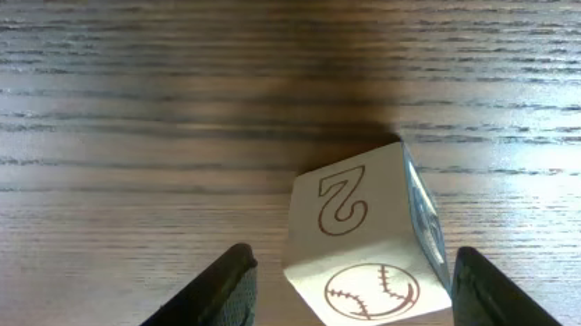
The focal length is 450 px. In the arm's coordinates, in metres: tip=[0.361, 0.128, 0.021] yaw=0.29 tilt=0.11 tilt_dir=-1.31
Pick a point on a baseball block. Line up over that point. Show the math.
Baseball block: pixel (362, 251)
Going straight down, the gripper lands at: (350, 268)
Gap right in the image ≈ 0.003 m
Gap up in the image ≈ 0.006 m
Image right, in the arm's axes = (cos(yaw), sin(yaw)) = (cos(0.29), sin(0.29)) = (0.958, 0.286)
Image up, in the arm's axes = (-sin(yaw), cos(yaw)) = (-0.286, 0.958)
Move = gap right · image right + gap up · image up = 0.003 · (0.958, 0.286) + 0.006 · (-0.286, 0.958) = (0.001, 0.007) m
New position = tip + move = (0.361, 0.128) + (0.001, 0.007) = (0.362, 0.135) m
Distance to move = √(0.001² + 0.007²) = 0.007 m
Lined up already (within 0.02 m)? 0.007 < 0.02, so yes
